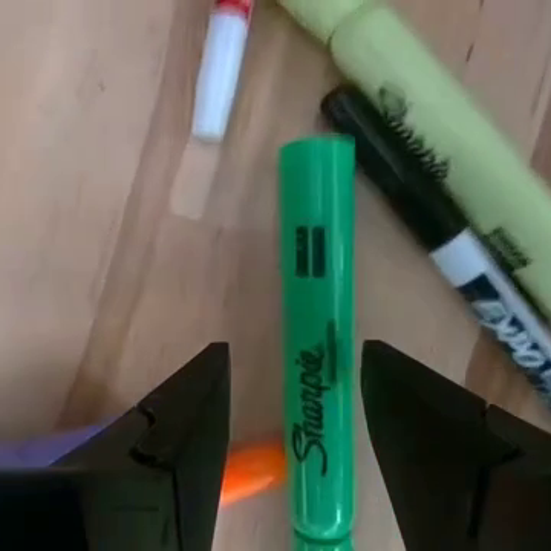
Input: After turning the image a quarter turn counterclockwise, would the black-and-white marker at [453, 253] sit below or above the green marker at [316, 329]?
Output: above
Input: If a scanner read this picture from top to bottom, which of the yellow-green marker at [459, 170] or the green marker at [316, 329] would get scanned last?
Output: the green marker
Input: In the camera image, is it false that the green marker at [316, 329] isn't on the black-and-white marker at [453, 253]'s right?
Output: no
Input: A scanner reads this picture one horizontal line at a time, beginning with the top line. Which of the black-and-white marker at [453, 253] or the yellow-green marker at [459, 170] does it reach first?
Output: the yellow-green marker
